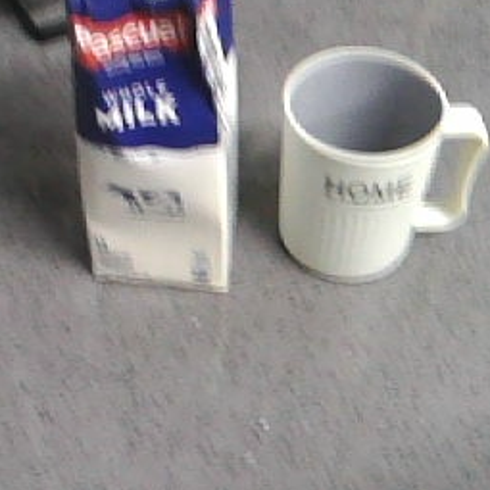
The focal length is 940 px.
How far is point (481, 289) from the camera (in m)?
0.53
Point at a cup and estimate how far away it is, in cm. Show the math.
Location: (371, 118)
Edge pixels: (380, 275), (388, 52)
Span in the image = sqrt((388 - 380)**2 + (275 - 52)**2) = 223 px
Actual span ~ 11.9 cm
Depth = focal length * actual span / span in the image = 940 * 11.9 / 223 = 50.2 cm
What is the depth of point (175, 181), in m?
0.46
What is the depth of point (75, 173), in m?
0.57
